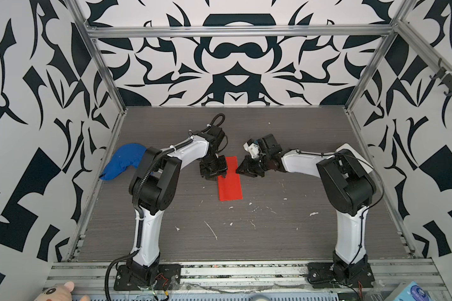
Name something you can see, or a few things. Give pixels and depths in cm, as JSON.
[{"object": "white slotted cable duct", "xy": [192, 300], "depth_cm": 71.5}]
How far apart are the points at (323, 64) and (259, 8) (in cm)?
41.5
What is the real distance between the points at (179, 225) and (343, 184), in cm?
58.0
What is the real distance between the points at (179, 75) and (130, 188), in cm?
70.6
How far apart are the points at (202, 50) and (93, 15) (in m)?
0.436
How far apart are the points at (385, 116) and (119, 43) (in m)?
1.162
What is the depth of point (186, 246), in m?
0.823
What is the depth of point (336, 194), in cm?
54.5
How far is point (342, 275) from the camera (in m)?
0.662
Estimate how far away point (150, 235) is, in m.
0.602
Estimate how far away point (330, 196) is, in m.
0.571
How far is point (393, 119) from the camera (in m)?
0.967
